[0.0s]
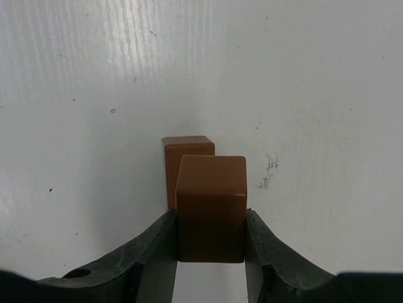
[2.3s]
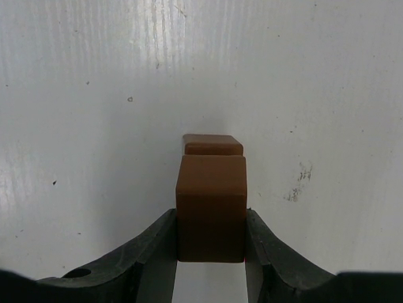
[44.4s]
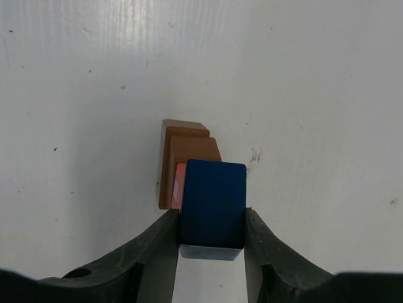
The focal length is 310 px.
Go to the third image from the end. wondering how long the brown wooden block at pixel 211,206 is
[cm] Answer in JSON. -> {"estimate_cm": 4.8}
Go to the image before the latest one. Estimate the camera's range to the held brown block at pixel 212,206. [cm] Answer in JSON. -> {"estimate_cm": 12.8}
